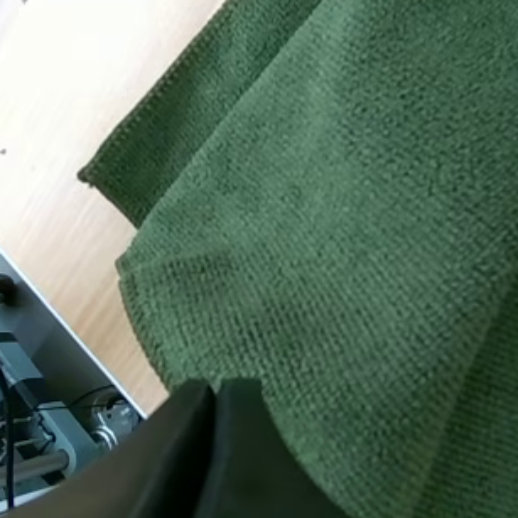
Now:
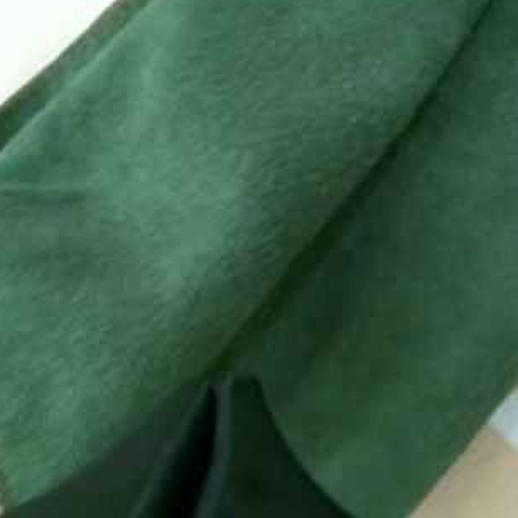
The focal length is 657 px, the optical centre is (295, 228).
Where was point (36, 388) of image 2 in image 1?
[251, 319]
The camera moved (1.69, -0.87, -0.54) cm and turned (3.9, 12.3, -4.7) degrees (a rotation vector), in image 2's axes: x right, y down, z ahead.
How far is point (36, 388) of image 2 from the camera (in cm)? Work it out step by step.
In image 1: (251, 319)
Lens distortion: small
With the camera's turn undone = (251, 319) rotated by (-3.9, -12.3, 4.7) degrees = (94, 360)
Disparity in x = 94 - 36 = 58 px
Pixels from centre = 94 - 295 = -201 px
Depth = (focal length × move right - pixels from centre × move ahead) / disparity = (657 × 1.69 - (-201) × (-0.54)) / 58 = (1110.33 - 108.54) / 58 = 1001.79 / 58 = 17.3 cm
